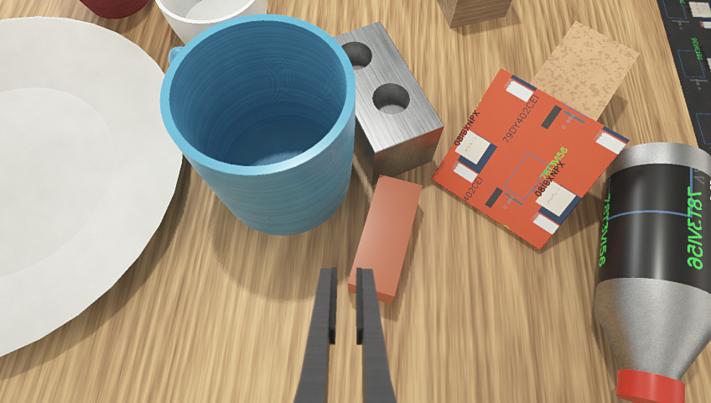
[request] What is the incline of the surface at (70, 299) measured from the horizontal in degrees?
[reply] 18
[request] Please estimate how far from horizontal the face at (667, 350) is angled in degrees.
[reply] 30
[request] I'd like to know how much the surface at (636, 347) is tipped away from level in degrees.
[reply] 57
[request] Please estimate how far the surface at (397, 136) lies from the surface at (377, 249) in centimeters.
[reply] 7.1
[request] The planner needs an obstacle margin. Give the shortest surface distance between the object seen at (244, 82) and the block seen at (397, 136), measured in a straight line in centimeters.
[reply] 0.4
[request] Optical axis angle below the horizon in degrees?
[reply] 67
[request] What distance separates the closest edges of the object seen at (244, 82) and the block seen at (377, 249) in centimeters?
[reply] 1.9
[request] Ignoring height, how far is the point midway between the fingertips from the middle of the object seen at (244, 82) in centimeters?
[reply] 11.6
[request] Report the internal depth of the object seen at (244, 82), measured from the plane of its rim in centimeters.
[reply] 9.7
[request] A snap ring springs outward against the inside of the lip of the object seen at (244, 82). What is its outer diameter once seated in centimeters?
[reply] 8.9
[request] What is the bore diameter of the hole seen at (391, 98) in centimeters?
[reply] 2.4
